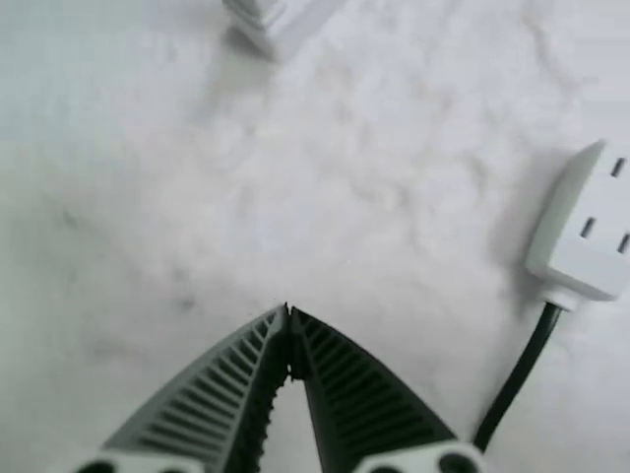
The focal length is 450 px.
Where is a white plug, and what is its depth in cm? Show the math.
Location: (581, 243)
Opposite edges: (577, 155), (577, 304)
Size in pixels = 304 - 155 = 149 px
Physical size ≈ 4.6 cm
Depth = focal length · physical size / size in pixels = 450 · 4.6 / 149 = 13.9 cm
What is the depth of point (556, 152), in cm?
14.4
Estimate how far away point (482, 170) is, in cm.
14.7
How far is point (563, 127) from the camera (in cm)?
14.4
